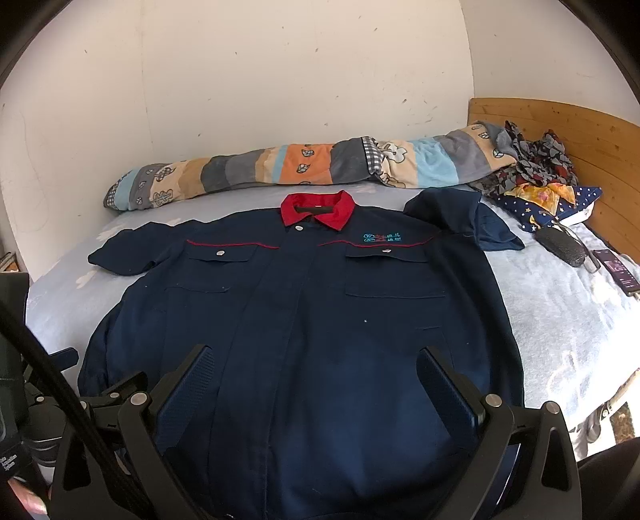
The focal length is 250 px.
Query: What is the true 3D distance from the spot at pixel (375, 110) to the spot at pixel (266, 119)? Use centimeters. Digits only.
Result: 58.6
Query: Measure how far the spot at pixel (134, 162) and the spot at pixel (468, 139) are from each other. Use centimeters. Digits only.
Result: 164.9
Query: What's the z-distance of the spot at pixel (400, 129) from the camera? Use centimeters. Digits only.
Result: 111.0
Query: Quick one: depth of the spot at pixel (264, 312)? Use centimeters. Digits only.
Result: 23.4
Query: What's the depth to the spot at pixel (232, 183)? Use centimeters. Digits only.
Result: 80.7
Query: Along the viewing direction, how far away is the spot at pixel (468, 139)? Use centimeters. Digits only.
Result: 60.2
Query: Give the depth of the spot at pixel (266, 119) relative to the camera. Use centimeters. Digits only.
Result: 112.3
